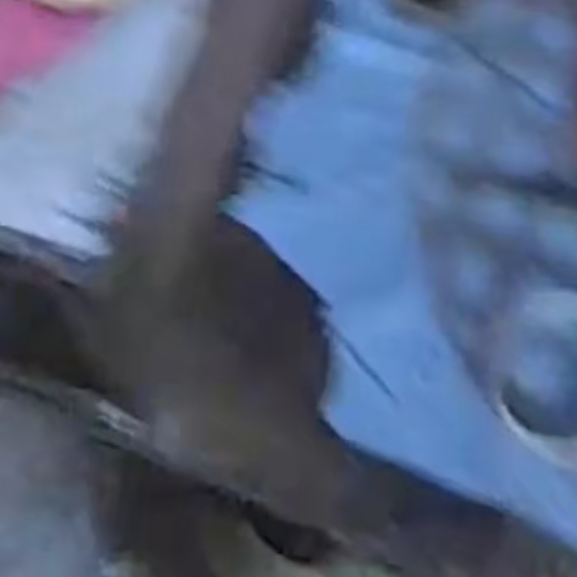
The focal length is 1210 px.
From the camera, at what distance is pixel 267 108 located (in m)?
0.72

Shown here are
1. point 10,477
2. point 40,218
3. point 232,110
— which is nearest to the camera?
point 40,218

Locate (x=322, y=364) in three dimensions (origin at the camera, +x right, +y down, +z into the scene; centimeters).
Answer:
(2.0, 4.4, 71.4)

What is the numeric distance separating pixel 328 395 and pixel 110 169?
26.2 cm

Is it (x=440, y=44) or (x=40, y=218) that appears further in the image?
(x=440, y=44)

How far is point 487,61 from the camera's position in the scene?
2.486 ft

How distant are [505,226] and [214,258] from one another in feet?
0.59

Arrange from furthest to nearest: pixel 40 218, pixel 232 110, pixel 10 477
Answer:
pixel 10 477
pixel 232 110
pixel 40 218

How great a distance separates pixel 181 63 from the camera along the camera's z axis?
1.650 feet

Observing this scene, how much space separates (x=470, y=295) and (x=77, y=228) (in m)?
0.31

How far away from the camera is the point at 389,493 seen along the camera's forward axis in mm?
710

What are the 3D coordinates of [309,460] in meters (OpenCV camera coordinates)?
(0.011, 0.099, 0.710)

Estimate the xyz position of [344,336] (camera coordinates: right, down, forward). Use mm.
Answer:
(32, 28, 716)

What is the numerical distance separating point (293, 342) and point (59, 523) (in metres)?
0.75

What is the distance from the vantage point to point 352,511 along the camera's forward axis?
709 mm

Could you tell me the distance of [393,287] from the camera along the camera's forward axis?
2.390 ft

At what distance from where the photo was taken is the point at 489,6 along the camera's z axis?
758 mm

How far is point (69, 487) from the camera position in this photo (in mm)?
1379

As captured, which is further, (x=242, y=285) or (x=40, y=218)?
(x=242, y=285)

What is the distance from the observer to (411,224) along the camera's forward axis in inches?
29.10

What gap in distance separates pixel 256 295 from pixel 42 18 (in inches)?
9.98

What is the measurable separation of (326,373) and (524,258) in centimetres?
14.0
